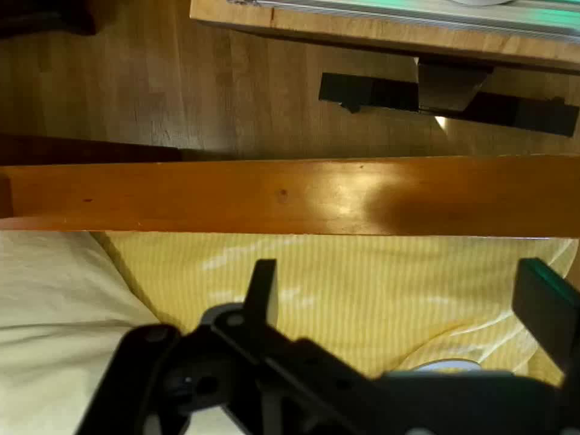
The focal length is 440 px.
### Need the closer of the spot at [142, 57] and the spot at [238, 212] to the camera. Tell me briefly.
The spot at [238, 212] is in front.

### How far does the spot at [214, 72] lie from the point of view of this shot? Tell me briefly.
Around 1412 mm.

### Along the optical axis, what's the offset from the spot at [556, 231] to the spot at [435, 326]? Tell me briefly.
Depth difference is 134 mm.

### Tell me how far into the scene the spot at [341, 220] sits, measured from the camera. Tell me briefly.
It's 369 mm away.

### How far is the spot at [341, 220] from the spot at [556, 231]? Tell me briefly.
Close to 161 mm.

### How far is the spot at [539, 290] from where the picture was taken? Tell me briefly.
Close to 138 mm.

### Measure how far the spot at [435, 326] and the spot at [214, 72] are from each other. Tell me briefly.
It comes to 1186 mm.

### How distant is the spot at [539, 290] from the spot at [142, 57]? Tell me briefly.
Close to 1558 mm.

